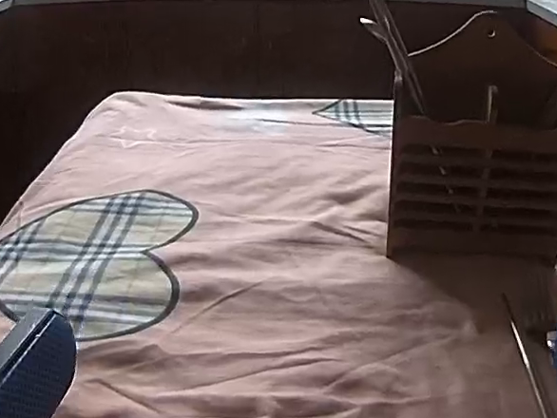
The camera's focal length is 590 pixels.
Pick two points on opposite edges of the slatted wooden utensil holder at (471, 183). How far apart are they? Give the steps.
True size ≈ 19.0 cm
Edges: (483, 254), (496, 14)
Size in the image = √((496 − 483)² + (254 − 14)²) = 240 px
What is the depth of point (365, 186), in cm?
55.6
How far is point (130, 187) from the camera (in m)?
0.54
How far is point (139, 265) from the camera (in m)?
0.42
